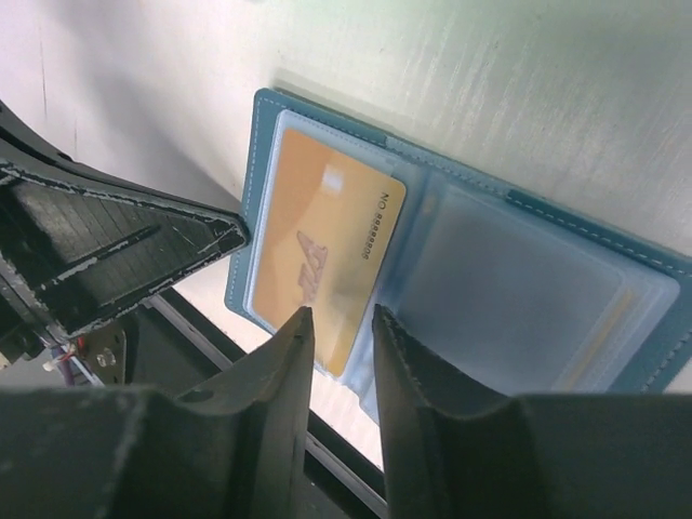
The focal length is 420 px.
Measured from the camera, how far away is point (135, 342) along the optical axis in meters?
0.291

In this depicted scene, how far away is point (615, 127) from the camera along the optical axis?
4.15 inches

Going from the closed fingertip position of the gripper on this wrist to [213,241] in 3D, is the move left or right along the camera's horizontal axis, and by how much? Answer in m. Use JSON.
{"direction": "left", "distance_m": 0.056}

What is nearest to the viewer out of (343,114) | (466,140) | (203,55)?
(466,140)

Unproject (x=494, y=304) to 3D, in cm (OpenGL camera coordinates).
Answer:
(4.5, -1.2, -13.0)

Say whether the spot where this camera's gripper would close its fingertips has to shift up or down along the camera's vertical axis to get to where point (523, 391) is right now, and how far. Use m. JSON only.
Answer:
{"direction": "down", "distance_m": 0.022}

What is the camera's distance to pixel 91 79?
243 mm

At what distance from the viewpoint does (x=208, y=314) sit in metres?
0.238

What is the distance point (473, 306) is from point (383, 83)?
0.258ft

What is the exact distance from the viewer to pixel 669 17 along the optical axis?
0.310 ft

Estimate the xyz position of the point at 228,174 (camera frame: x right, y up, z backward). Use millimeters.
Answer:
(-55, 42, -195)

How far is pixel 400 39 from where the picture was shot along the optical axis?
0.432 ft

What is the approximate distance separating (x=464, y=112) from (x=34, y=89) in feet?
1.015

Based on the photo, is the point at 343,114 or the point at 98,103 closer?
the point at 343,114

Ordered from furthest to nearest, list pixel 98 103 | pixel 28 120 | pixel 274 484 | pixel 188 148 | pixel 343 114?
pixel 28 120 → pixel 98 103 → pixel 188 148 → pixel 343 114 → pixel 274 484

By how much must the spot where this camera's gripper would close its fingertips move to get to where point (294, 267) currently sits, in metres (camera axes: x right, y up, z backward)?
(-0.019, 0.017, -0.015)

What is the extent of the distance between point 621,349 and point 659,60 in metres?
0.073

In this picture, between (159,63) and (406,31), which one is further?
(159,63)

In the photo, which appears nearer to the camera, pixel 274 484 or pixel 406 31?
pixel 274 484

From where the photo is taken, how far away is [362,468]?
19.4 centimetres

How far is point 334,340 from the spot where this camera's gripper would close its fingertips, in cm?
1.8

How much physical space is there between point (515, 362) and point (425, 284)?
37 millimetres

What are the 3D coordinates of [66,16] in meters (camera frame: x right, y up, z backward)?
(-0.162, 0.143, -0.241)

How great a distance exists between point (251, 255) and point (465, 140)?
4.08 inches

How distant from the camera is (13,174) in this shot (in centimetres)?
14.9

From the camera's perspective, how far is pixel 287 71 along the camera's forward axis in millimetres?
161
